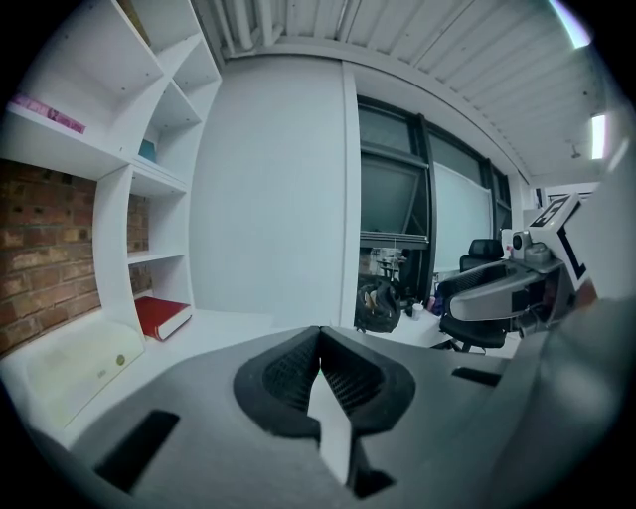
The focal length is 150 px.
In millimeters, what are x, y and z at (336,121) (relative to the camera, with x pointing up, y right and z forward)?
(914, 123, 839)

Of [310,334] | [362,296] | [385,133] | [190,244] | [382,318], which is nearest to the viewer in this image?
[310,334]

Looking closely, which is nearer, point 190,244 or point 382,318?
point 190,244

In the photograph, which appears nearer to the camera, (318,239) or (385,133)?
(318,239)

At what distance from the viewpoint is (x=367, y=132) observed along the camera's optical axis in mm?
1277

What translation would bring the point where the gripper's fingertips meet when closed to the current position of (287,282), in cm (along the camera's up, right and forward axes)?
(-12.3, -19.4, 77.1)

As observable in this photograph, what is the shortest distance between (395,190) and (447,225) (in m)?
0.763

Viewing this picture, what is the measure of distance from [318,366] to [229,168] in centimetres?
105.5

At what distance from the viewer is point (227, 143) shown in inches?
29.33

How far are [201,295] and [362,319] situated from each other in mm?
1140

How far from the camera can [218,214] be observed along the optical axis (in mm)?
783

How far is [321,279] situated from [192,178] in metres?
0.842

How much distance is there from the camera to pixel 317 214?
87.5 centimetres

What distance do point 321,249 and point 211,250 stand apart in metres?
0.674

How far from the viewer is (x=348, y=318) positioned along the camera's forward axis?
0.956 m

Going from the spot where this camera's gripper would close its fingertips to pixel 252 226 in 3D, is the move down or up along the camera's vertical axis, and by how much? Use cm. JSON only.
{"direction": "up", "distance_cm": 21.2}

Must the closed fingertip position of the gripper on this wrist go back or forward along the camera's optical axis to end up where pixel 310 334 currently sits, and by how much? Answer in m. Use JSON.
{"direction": "back", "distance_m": 0.018}

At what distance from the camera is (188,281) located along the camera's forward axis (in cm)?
49.4

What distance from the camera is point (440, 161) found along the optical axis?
1.363 meters

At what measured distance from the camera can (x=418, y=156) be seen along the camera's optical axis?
4.344 ft

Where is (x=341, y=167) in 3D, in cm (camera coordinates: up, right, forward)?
(54.8, 14.5, 87.4)

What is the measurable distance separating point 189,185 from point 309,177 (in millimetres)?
632

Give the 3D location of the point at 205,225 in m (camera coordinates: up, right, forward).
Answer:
(0.172, -0.687, 0.776)

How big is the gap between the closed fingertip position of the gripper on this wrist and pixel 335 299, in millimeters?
872

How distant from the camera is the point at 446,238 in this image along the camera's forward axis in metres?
1.403

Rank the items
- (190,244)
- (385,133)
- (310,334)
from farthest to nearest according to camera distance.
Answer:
(385,133), (190,244), (310,334)

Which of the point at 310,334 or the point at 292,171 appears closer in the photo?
the point at 310,334
